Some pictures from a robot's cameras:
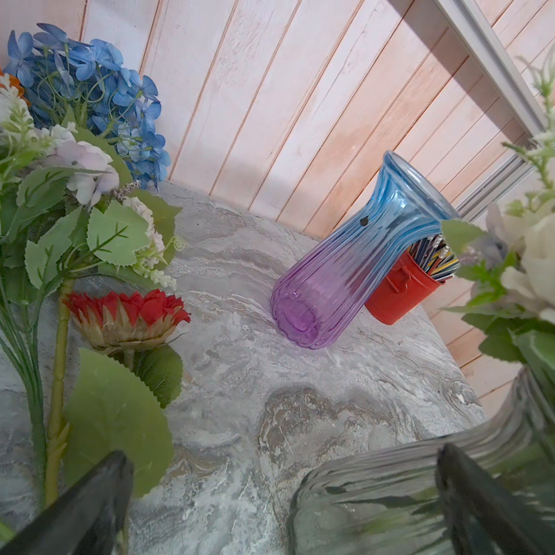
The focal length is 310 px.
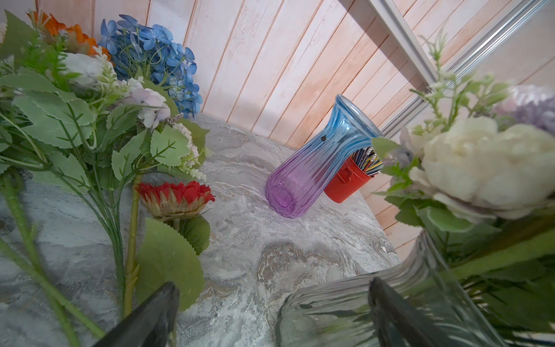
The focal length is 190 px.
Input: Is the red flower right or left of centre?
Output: left
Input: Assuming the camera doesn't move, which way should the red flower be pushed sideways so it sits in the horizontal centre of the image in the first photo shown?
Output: right
